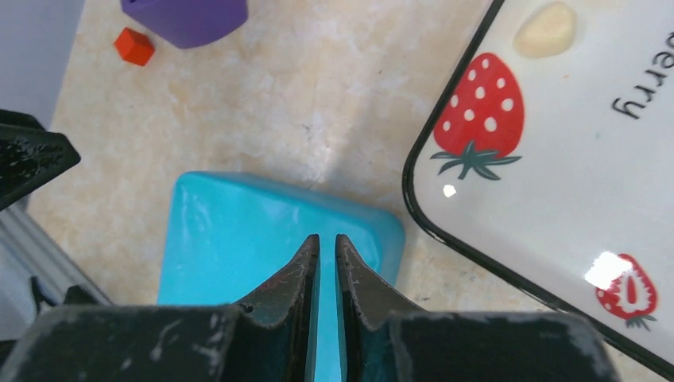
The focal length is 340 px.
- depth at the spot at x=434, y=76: 257 millimeters
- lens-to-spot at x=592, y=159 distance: 216 millimeters
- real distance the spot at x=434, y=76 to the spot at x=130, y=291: 403 millimeters
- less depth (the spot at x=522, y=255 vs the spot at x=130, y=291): The spot at x=522, y=255
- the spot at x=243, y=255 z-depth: 253 millimeters
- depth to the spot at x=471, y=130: 244 millimeters
